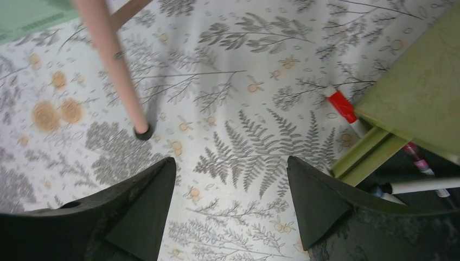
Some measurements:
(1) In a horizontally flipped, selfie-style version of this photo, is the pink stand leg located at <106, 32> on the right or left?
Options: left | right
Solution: right
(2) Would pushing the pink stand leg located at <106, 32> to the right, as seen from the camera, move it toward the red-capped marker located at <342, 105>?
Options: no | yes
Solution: yes
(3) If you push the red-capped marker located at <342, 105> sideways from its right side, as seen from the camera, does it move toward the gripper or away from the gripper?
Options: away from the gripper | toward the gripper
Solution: toward the gripper
